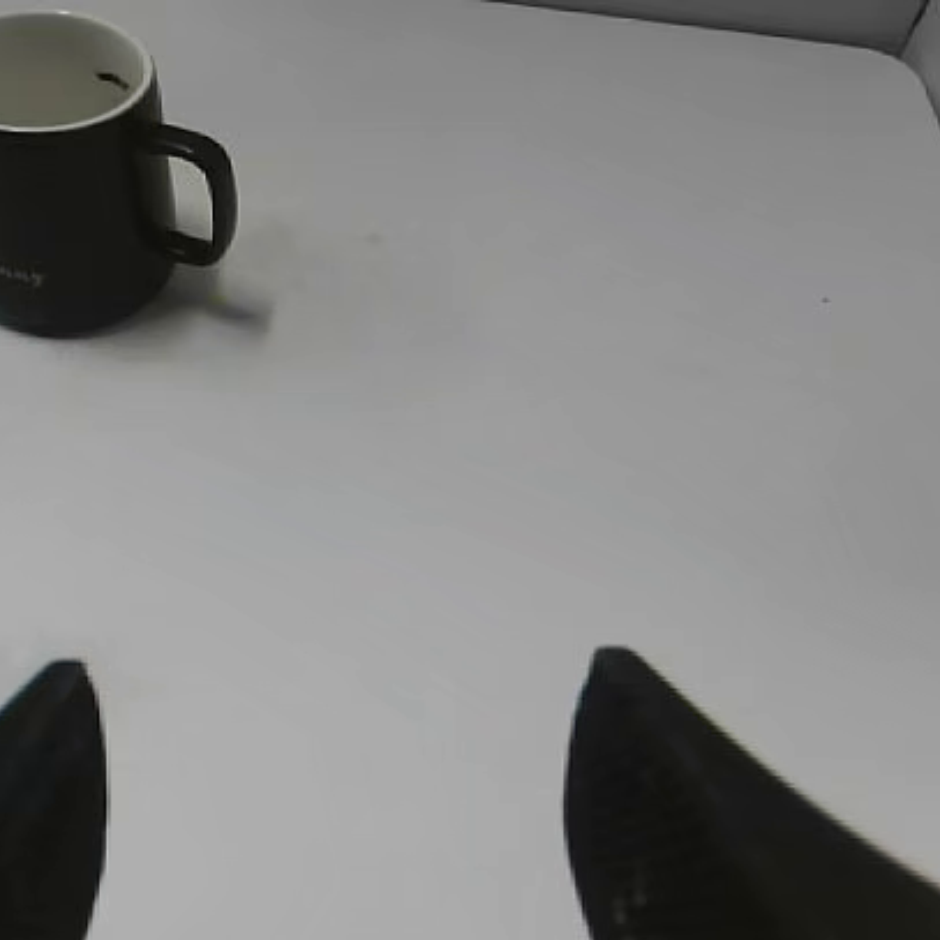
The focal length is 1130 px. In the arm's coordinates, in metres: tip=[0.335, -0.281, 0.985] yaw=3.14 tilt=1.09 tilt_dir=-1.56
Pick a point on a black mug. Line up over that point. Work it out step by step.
Black mug: at (51, 139)
Spot straight below the gripper: below the picture
Gap right in the picture ≈ -0.093 m
Gap up in the picture ≈ 0.276 m
Picture right, in the arm's axes = (cos(yaw), sin(yaw)) = (cos(3.14), sin(3.14)) = (-1.000, 0.002)
Picture up, in the arm's axes = (-sin(yaw), cos(yaw)) = (-0.002, -1.000)
Move = gap right × picture right + gap up × picture up = -0.093 × (-1.000, 0.002) + 0.276 × (-0.002, -1.000) = (0.092, -0.276) m
New position = tip + move = (0.335, -0.281) + (0.092, -0.276) = (0.427, -0.557) m
Distance to move = √(0.092² + (-0.276)²) = 0.291 m
Lined up before moving (within 0.02 m)? 0.291 ≥ 0.02, so no
